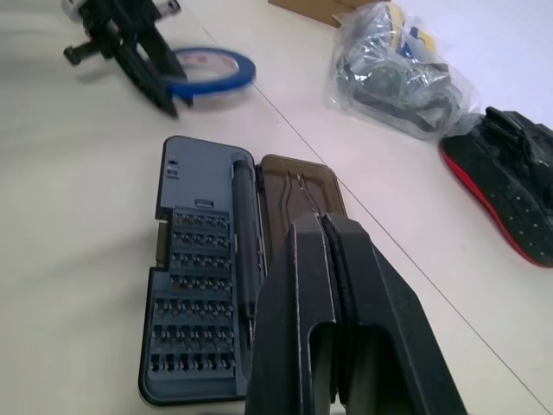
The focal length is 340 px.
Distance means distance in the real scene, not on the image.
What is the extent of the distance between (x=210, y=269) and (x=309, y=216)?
0.15 meters

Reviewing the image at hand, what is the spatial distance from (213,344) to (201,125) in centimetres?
21.8

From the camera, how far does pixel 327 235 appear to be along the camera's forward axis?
7.6 centimetres

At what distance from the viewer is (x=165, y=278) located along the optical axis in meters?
0.20

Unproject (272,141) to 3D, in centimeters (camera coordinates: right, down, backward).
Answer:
(0.1, -7.1, -37.0)

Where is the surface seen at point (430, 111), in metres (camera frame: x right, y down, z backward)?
(0.217, -0.130, -0.463)

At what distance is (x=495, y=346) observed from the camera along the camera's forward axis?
1.018ft

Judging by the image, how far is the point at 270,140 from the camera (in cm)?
37.0

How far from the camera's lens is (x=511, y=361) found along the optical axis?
1.005 ft

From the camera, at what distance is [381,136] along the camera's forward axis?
1.586ft

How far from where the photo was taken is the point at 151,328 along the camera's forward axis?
0.18 meters

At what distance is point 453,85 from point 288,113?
22.2 centimetres

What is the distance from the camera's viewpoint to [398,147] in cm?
48.3

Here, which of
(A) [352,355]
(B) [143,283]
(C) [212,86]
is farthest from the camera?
(C) [212,86]

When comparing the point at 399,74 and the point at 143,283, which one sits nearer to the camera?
the point at 143,283

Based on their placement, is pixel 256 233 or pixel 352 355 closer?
pixel 352 355

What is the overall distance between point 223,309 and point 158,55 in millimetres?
247

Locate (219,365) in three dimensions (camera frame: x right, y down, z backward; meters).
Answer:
(-0.028, 0.087, -0.186)

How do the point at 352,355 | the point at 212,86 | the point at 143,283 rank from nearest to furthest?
the point at 352,355 → the point at 143,283 → the point at 212,86

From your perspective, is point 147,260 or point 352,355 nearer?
point 352,355

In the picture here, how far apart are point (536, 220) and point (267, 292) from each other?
439 mm

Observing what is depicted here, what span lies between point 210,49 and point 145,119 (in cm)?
15.4

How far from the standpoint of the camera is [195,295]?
20.4cm
